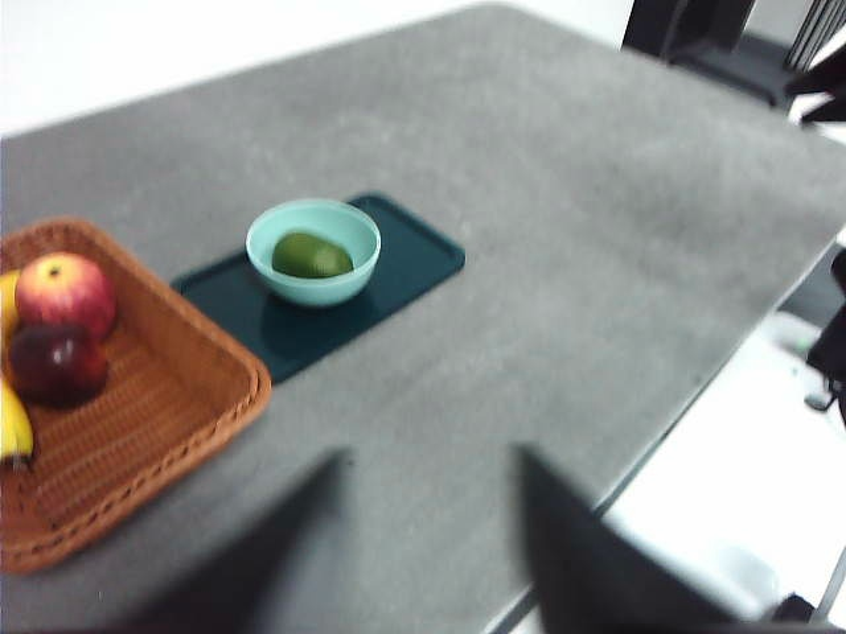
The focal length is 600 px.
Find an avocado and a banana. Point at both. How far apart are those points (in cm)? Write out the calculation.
Avocado: at (313, 255), depth ≈ 55.2 cm
Banana: at (13, 423), depth ≈ 41.3 cm
Offset in the image plane ≈ 22.0 cm
Depth offset = 55.2 - 41.3 = 13.9 cm
Total distance = √(offset in the image plane² + depth offset²) = √(22.0² + 13.9²) = 26.0 cm
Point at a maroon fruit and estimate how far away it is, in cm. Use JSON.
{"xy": [56, 363], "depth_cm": 43.0}
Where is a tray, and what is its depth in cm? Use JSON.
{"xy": [403, 252], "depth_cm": 63.9}
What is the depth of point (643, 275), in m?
0.648
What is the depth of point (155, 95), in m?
0.838
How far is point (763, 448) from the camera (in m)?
0.516
